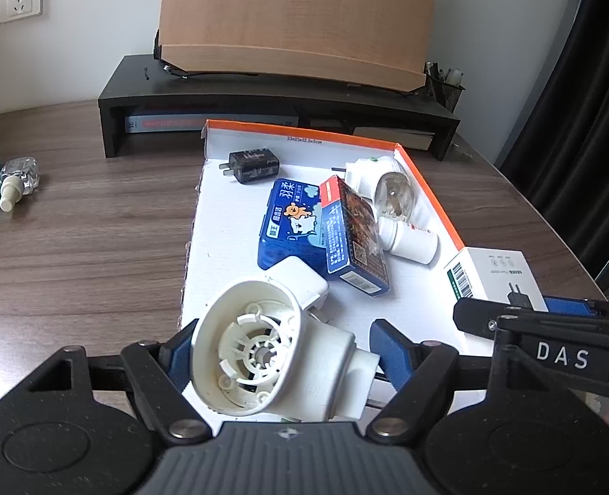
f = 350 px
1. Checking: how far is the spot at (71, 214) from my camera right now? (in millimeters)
278 millimeters.
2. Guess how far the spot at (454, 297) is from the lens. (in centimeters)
18.7 centimeters.
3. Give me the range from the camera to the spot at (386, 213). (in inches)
12.8 inches.
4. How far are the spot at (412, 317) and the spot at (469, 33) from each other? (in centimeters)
65.6 centimeters.
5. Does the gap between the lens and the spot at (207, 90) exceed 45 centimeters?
No.
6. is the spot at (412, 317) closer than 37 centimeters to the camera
Yes.
